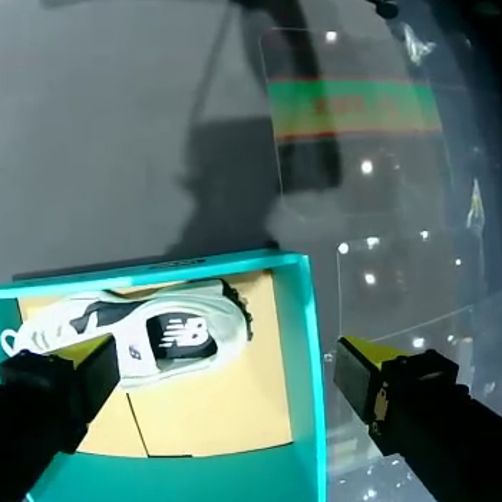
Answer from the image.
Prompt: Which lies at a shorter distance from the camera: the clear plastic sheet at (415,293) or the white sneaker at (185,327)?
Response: The white sneaker

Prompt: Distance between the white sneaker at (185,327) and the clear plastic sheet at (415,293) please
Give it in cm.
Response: 32.5 cm

